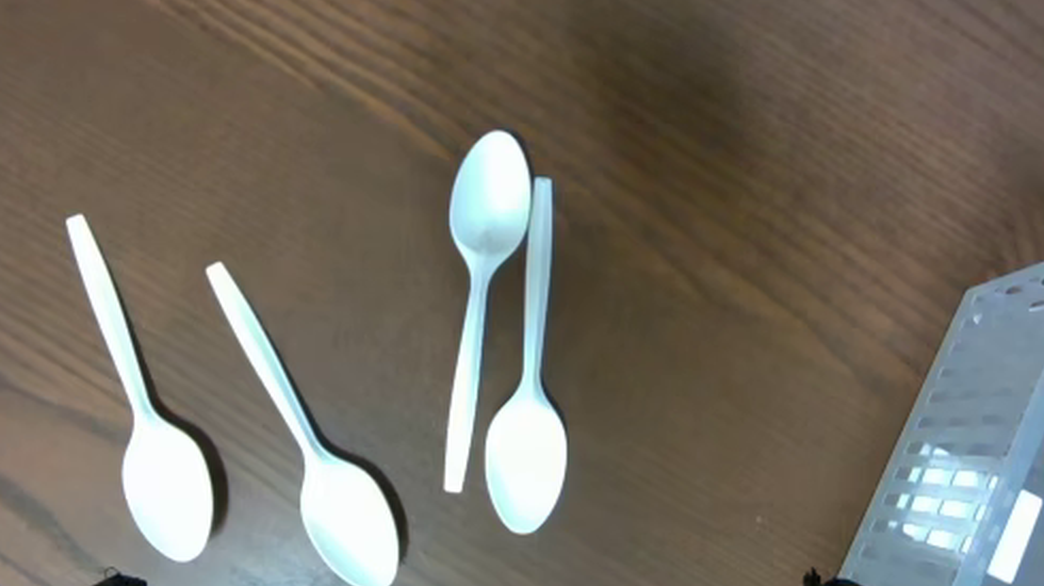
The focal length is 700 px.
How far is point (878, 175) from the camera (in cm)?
34.9
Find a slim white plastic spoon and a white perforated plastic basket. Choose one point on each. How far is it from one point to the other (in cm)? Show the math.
Slim white plastic spoon: pixel (525, 435), depth ≈ 31.9 cm
White perforated plastic basket: pixel (1036, 331), depth ≈ 28.7 cm
Offset in the image plane ≈ 21.7 cm
Depth offset = 31.9 − 28.7 = 3.2 cm
Distance = √(offset in the image plane² + depth offset²) = √(21.7² + 3.2²) = 21.9 cm
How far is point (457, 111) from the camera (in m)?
0.339
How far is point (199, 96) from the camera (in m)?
0.332
